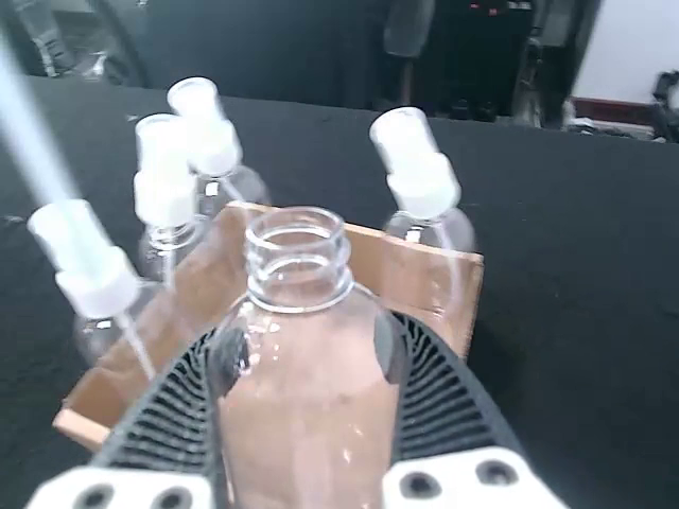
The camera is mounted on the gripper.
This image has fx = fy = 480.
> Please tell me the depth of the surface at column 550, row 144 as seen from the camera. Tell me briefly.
In camera coordinates, the surface at column 550, row 144 has a depth of 38.3 centimetres.
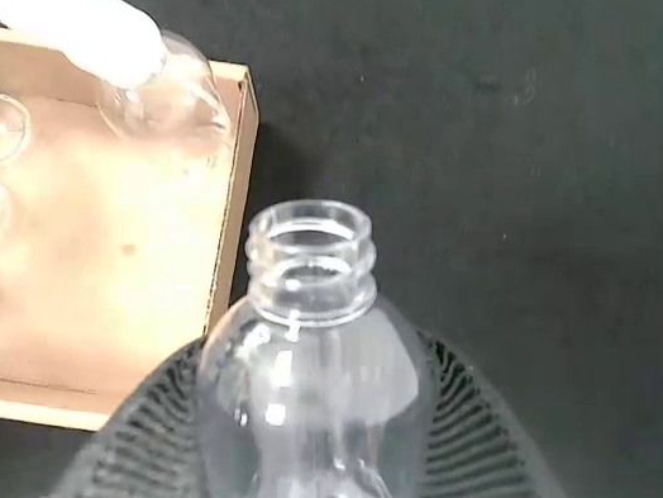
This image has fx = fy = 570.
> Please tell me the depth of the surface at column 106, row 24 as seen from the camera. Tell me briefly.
In camera coordinates, the surface at column 106, row 24 has a depth of 16.7 centimetres.
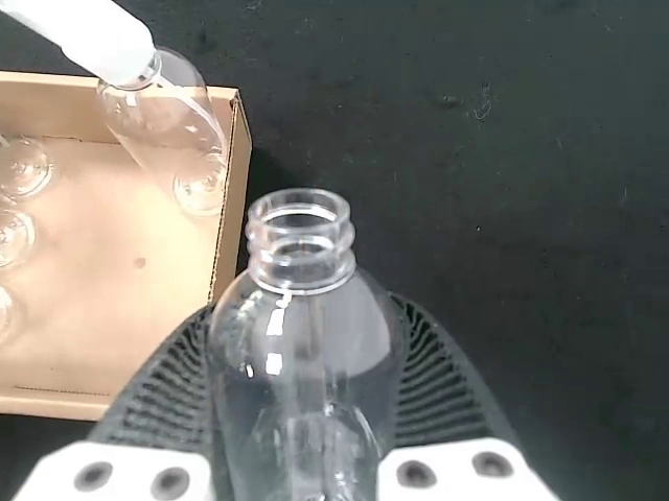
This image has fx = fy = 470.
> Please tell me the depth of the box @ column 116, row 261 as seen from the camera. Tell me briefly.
In camera coordinates, the box @ column 116, row 261 has a depth of 25.4 centimetres.
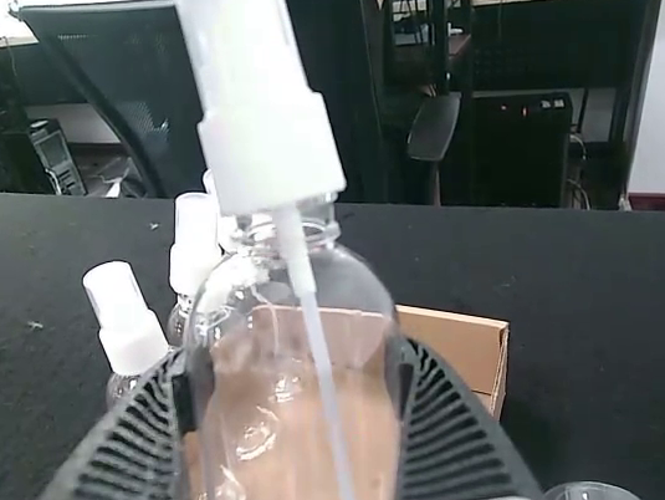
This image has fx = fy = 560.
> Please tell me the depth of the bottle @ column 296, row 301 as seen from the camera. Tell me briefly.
In camera coordinates, the bottle @ column 296, row 301 has a depth of 11.2 centimetres.
